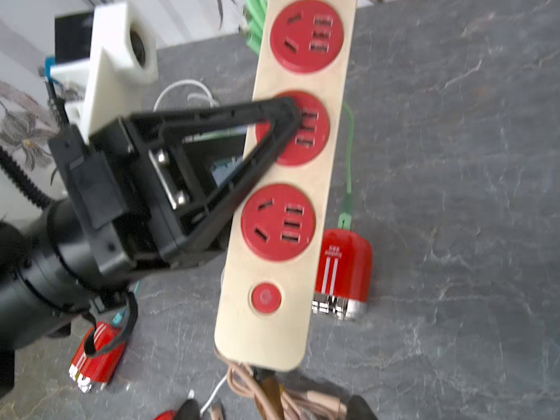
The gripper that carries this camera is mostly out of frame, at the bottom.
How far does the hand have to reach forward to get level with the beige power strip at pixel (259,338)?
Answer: 1.8 in
